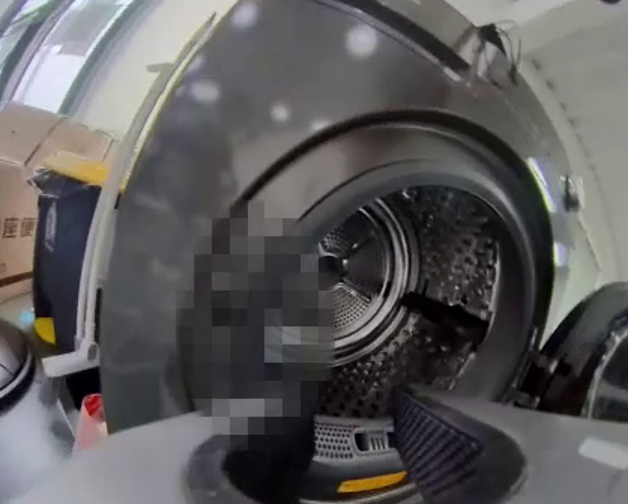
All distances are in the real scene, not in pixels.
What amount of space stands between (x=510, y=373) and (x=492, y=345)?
59 mm

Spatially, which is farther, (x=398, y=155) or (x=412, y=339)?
(x=412, y=339)

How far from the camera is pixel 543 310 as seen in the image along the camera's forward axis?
226 mm

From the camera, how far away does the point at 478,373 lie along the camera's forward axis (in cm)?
28.3

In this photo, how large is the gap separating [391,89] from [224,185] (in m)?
0.128

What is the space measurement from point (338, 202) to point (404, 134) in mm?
74

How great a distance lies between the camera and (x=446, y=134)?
6.28 inches

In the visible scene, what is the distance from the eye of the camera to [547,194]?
0.611ft

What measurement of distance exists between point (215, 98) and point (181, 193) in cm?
6.0

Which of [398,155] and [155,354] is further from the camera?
[398,155]

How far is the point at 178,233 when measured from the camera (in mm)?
127

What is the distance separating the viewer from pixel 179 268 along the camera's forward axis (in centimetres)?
12.9

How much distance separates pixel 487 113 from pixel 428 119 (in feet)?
0.229

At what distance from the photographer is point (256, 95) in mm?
126

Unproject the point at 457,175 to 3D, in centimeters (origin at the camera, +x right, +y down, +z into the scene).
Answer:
(12.2, -7.0, 17.0)

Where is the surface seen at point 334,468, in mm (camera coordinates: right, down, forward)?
(14, 237, 183)

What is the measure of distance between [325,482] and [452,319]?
1.388 ft

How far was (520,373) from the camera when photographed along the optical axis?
0.225 m

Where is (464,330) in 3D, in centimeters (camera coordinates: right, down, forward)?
(31.1, 15.9, 38.7)

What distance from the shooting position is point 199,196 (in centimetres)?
12.8

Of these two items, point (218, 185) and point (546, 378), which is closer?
point (218, 185)

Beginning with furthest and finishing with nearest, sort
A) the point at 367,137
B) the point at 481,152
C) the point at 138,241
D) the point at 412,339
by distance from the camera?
the point at 412,339
the point at 481,152
the point at 367,137
the point at 138,241

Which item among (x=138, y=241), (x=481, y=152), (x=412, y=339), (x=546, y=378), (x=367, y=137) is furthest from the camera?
(x=412, y=339)
